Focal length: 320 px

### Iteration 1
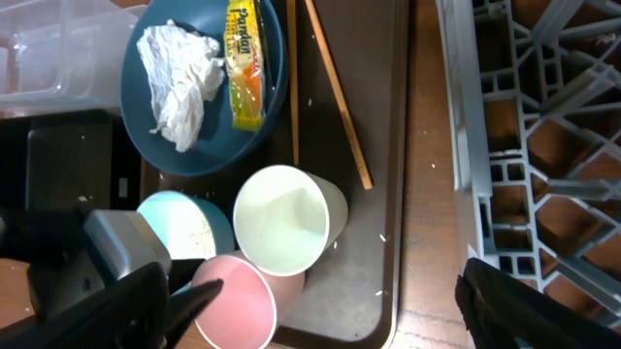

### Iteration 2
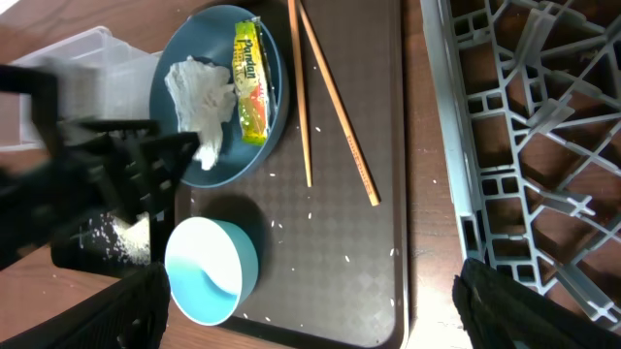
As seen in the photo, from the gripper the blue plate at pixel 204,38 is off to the left.
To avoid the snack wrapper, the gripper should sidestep right.
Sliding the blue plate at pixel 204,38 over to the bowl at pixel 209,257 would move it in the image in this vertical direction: down.
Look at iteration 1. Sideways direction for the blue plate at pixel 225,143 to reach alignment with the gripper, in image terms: right.
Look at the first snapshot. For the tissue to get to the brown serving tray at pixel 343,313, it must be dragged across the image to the right.
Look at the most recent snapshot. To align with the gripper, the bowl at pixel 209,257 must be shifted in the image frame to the right.
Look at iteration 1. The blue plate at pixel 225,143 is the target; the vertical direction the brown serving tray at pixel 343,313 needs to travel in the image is up.
